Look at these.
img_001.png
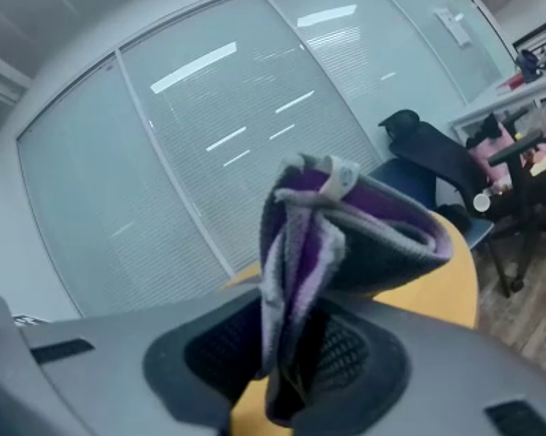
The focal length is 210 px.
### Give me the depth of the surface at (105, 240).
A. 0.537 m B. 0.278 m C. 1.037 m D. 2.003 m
C

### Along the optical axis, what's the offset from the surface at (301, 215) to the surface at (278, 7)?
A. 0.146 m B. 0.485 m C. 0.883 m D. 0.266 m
C

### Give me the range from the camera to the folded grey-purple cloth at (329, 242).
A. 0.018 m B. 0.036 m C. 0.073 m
C

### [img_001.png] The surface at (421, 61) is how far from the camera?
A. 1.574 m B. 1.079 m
B

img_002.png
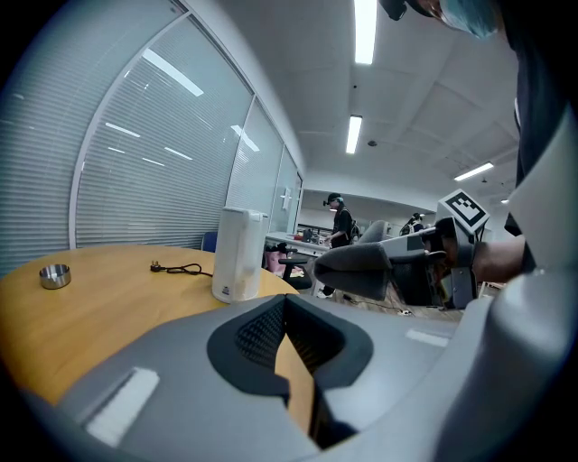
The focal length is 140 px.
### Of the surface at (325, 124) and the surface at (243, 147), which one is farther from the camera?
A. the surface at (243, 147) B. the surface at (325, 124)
B

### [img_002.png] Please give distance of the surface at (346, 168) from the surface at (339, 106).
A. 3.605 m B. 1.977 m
B

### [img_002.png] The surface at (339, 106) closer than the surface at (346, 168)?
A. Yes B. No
A

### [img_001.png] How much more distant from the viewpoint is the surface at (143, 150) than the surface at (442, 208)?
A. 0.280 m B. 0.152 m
B

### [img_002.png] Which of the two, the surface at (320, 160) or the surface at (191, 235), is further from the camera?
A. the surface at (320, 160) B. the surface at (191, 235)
A

